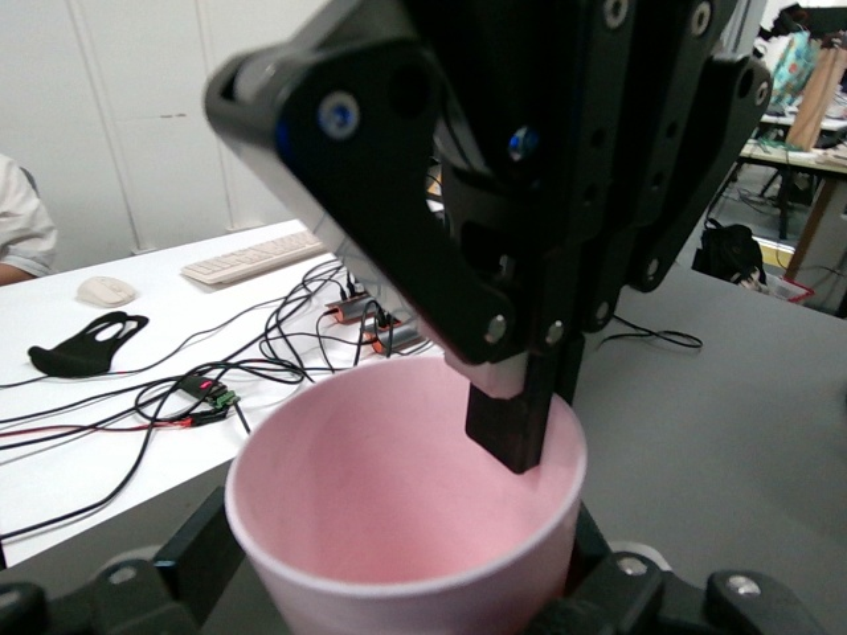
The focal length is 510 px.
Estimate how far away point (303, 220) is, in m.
0.09
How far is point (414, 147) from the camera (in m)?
0.08
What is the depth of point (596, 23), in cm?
9.0
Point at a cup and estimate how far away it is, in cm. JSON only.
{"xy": [399, 511], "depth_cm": 17.5}
